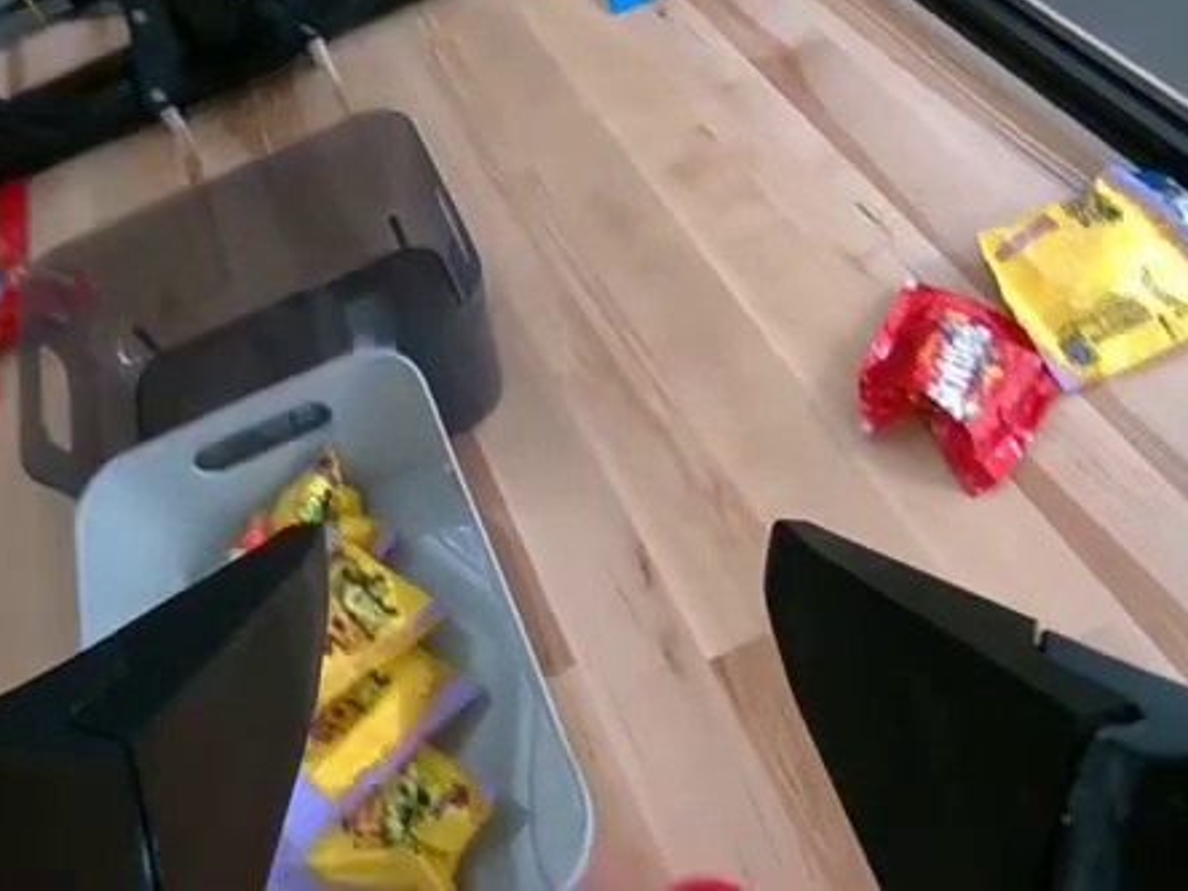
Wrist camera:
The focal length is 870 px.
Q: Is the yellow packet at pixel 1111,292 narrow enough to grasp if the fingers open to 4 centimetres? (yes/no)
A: No
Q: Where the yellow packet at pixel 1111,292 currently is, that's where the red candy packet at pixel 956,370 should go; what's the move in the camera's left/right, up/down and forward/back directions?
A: 6.4 centimetres to the right; 3.1 centimetres up; 0.3 centimetres forward
